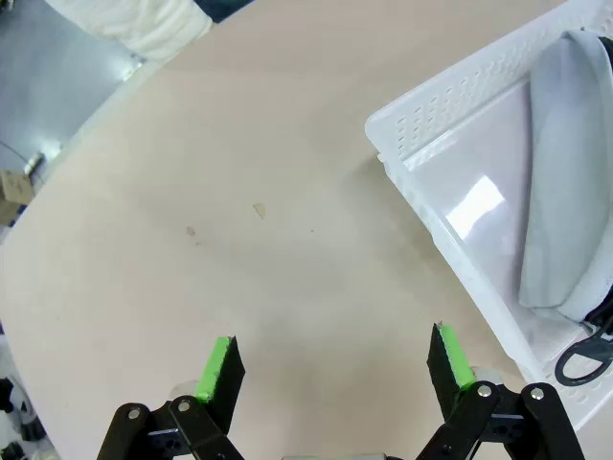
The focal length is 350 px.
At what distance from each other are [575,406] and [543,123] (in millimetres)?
233

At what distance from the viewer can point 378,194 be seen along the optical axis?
0.250 m

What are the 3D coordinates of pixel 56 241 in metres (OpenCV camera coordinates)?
(-0.272, 0.007, 0.308)

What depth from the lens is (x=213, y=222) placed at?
0.272 metres

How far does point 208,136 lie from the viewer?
0.284 metres

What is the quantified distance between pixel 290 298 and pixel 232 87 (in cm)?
19.0

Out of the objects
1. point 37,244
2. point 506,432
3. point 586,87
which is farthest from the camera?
point 37,244

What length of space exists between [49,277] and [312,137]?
1.032 ft

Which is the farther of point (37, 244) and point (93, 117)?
point (93, 117)

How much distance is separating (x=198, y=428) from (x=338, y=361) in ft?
0.559

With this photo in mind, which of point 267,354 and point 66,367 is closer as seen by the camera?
point 267,354

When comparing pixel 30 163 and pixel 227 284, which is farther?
pixel 30 163

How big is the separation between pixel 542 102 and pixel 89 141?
0.438 m

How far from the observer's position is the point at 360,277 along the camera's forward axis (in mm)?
245

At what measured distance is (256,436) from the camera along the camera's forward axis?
24.3cm

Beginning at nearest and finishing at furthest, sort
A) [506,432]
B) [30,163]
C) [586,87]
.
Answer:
[506,432], [586,87], [30,163]

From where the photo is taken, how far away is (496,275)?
226mm

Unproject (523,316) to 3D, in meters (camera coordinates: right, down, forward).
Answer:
(0.160, 0.060, 0.217)

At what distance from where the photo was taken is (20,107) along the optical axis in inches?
42.92

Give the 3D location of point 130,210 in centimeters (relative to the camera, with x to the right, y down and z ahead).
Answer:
(-16.2, -2.3, 29.1)

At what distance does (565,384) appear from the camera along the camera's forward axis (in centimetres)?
19.5

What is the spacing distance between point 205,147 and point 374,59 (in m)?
0.162

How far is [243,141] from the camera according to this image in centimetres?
27.7
